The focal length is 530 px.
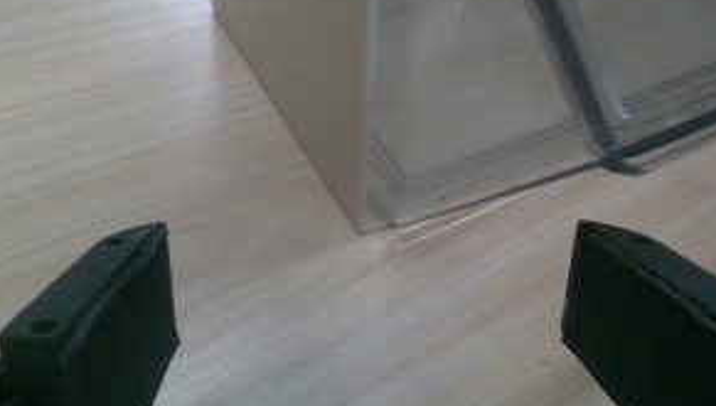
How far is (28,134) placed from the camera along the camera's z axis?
6.54 inches

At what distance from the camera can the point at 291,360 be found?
0.446 ft

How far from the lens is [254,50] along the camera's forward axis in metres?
0.19

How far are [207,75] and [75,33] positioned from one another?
0.185 ft

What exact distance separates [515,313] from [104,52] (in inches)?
6.71

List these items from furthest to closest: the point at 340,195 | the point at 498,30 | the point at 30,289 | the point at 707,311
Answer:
the point at 498,30, the point at 340,195, the point at 30,289, the point at 707,311

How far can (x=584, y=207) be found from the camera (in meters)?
0.18

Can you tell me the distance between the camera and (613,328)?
3.41 inches

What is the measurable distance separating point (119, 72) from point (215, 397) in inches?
4.94

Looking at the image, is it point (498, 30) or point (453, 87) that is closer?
point (453, 87)

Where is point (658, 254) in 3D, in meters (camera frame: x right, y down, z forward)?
(0.046, 0.008, 0.085)

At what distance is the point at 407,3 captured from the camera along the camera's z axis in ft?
0.79

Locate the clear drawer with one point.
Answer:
(584, 60)

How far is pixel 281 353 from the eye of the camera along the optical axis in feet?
0.45

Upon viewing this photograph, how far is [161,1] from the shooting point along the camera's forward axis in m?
0.22

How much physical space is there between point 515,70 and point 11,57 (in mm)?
193

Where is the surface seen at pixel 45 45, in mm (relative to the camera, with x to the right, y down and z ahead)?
(-118, -59, 192)

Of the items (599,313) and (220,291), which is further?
(220,291)
